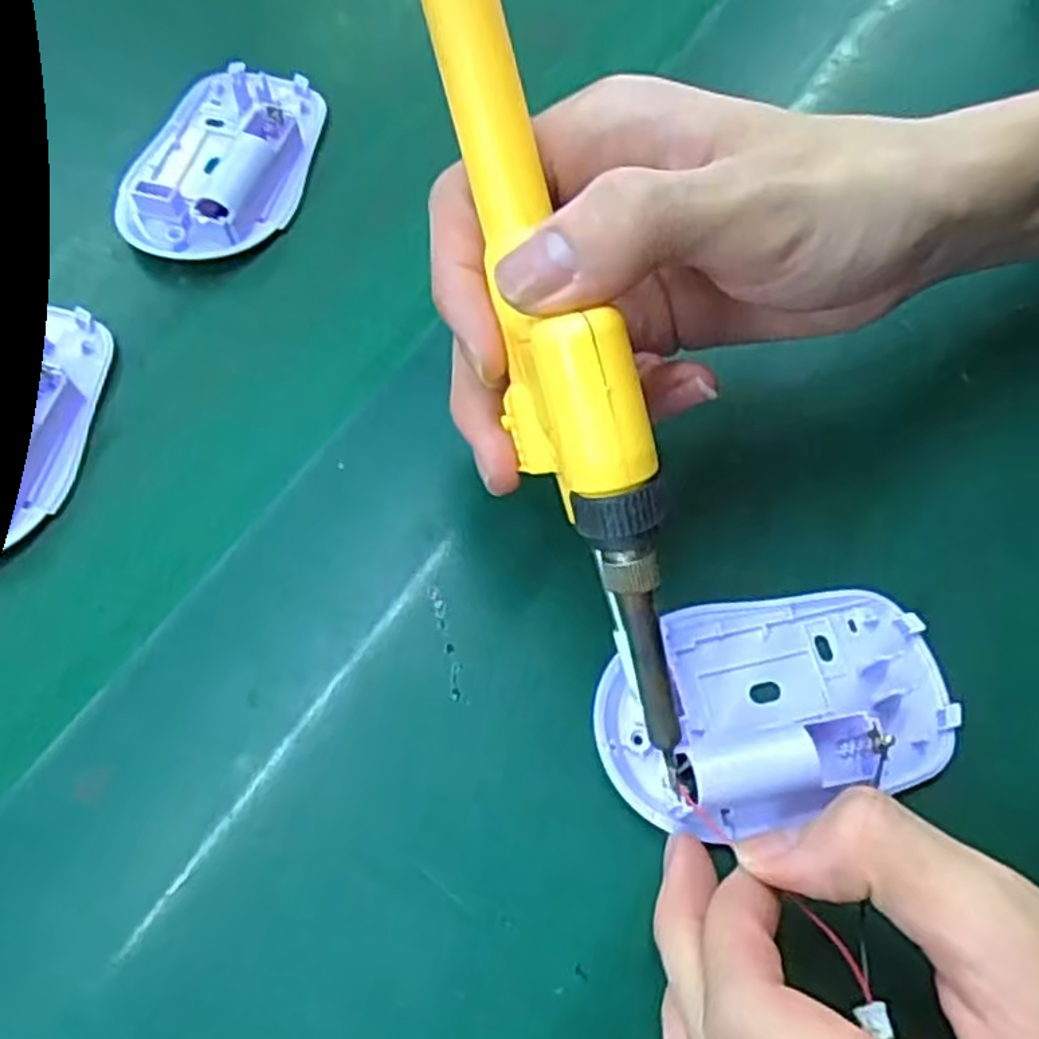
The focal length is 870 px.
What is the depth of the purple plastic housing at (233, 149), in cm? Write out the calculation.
Edges: (122, 178), (308, 177)
Actual size ~ 6.6 cm
Size in the image = sqrt((308 - 122)**2 + (178 - 177)**2) = 186 px
Distance from the camera = focal length * actual size / size in the image = 870 * 6.6 / 186 = 30.9 cm
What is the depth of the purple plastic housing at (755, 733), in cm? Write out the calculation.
Edges: (598, 754), (938, 666)
Actual size ~ 9.4 cm
Size in the image = sqrt((938 - 598)**2 + (754 - 666)**2) = 351 px
Distance from the camera = focal length * actual size / size in the image = 870 * 9.4 / 351 = 23.3 cm
